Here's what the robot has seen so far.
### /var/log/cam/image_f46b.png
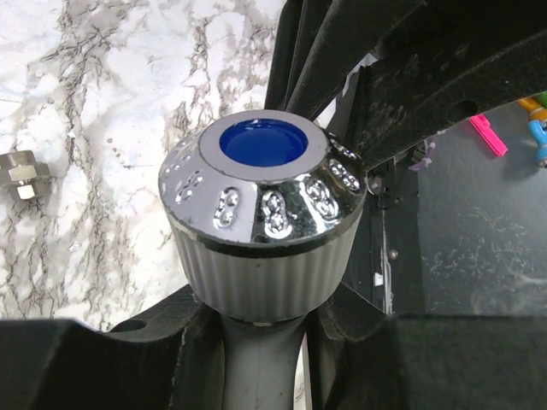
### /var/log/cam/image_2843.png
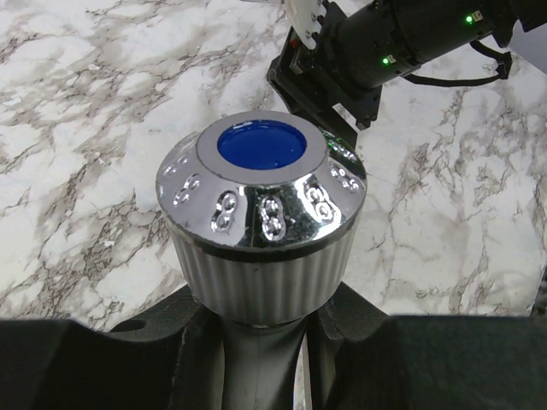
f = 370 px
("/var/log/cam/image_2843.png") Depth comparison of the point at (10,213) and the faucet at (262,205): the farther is the point at (10,213).
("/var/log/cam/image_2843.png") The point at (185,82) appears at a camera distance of 43 cm.
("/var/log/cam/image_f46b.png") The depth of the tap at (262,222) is 6 cm.
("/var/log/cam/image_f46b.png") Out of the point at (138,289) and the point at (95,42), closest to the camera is the point at (138,289).
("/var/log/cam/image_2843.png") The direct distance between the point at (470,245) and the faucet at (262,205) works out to 44 cm.
